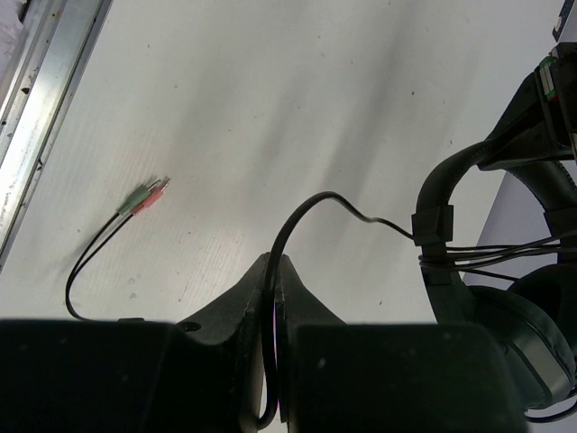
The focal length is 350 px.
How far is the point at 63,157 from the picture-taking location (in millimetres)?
288

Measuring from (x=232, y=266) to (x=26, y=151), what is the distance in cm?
21.8

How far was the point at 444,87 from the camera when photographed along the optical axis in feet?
1.754

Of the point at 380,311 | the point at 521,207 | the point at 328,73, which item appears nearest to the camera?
the point at 328,73

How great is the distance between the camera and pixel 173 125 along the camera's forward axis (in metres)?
0.331

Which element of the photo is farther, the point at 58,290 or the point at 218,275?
the point at 218,275

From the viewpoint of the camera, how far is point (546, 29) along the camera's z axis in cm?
65.9

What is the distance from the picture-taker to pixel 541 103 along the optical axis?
0.225m

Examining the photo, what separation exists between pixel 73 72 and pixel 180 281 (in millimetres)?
213

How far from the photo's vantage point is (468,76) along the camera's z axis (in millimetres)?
560

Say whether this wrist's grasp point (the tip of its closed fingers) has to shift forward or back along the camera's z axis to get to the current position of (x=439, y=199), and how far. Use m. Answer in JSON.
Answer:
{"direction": "forward", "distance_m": 0.093}

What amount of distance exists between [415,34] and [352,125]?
16.2 cm

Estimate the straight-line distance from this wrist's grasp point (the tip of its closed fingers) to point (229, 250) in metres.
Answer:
0.253

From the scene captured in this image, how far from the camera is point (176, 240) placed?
1.173 ft

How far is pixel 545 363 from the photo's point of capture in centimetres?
21.7

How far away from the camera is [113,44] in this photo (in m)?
0.290

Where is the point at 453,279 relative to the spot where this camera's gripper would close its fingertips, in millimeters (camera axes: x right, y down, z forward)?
(115, 21, 82)

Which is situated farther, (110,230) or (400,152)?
(400,152)

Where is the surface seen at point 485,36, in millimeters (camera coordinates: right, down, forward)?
(317, -298, 562)

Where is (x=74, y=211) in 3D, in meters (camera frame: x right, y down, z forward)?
(-0.185, -0.009, 0.302)

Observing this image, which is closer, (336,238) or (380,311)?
(336,238)

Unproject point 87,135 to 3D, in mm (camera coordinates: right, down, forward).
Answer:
(-169, -72, 295)

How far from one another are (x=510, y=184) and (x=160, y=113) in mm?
672

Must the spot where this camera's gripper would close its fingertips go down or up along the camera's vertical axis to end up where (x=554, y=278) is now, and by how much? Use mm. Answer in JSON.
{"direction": "down", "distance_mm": 27}

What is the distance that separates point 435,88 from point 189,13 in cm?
37.1

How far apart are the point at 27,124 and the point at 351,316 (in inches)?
17.90

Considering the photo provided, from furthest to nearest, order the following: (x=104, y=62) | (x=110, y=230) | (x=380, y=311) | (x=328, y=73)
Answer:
(x=380, y=311)
(x=328, y=73)
(x=110, y=230)
(x=104, y=62)
